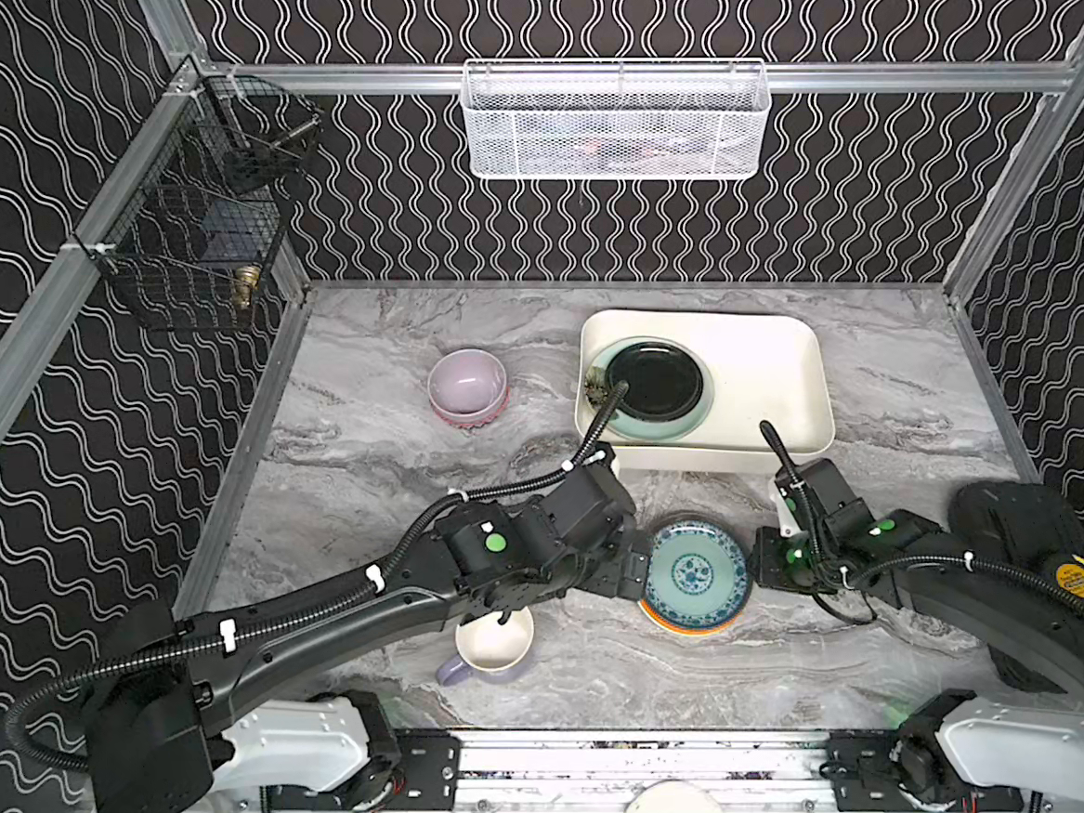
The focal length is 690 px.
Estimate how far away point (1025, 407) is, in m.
1.084
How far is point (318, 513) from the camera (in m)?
0.956
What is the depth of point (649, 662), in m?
0.839
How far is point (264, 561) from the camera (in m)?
0.913
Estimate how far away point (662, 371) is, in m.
1.054
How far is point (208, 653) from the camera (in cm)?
42.6
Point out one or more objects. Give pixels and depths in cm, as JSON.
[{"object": "white tape roll", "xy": [691, 806], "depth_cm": 73.6}]
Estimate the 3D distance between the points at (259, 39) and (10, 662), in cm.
77.0
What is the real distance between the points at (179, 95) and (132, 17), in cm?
9.6
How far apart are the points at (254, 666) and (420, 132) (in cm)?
81.6
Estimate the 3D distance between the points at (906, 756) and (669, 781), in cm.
25.1
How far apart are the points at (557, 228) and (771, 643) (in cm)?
71.2
